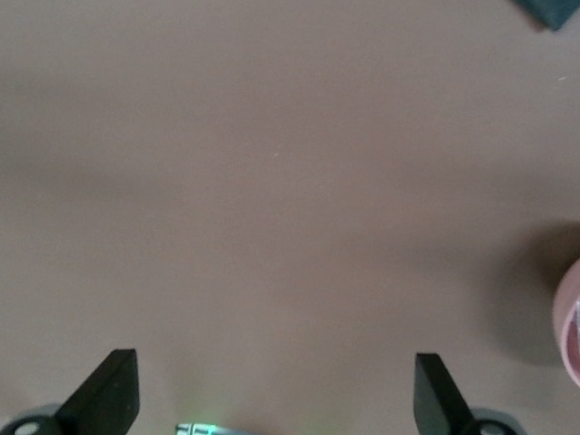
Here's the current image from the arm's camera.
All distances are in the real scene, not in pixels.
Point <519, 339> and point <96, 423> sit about 0.57m from each other.
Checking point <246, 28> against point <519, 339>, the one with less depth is point <246, 28>.
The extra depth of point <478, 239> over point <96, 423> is 0.41m.
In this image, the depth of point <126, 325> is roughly 0.62m.
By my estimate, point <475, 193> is 0.52m from the camera.
